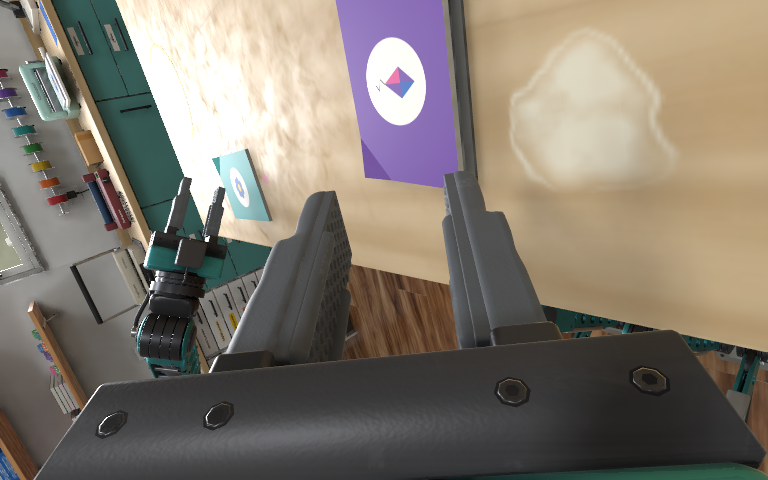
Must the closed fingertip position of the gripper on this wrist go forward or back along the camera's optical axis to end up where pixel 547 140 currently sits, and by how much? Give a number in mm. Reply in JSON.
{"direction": "forward", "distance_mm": 91}

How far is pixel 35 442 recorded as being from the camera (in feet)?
6.91

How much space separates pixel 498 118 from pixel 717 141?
4.44 inches

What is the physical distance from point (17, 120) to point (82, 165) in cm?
30.7

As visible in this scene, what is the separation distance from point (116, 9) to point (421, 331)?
188.4 centimetres

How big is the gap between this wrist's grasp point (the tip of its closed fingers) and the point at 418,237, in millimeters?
218

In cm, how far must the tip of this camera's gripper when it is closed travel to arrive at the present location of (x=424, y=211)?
20.0

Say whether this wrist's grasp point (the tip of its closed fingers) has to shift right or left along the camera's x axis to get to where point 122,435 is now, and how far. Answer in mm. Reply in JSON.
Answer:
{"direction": "left", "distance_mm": 43}

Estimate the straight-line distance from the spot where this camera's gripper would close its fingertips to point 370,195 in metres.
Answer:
0.25

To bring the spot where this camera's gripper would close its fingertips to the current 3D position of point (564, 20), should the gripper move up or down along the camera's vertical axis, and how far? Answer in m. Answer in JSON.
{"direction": "up", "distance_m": 0.101}

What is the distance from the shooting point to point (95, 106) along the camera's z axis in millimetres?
1684

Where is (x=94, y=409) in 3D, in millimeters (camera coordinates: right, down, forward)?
(-47, 28, 70)

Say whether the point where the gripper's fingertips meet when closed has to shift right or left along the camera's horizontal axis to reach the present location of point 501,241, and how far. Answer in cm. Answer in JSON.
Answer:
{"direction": "right", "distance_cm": 2.5}

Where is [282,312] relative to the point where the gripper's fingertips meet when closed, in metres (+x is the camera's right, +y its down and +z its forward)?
(-0.027, 0.025, -0.057)

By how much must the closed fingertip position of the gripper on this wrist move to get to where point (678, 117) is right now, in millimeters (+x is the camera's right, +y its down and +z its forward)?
(128, -47, 39)

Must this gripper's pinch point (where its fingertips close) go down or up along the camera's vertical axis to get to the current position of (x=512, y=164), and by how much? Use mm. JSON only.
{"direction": "up", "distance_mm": 39}

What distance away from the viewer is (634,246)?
0.750 feet

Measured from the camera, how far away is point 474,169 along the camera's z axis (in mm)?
290

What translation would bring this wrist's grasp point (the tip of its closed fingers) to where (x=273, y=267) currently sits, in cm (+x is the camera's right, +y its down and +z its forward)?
(-3.3, 1.6, -4.0)

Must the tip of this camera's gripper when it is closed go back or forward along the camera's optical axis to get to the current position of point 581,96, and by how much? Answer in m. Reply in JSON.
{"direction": "forward", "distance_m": 0.067}
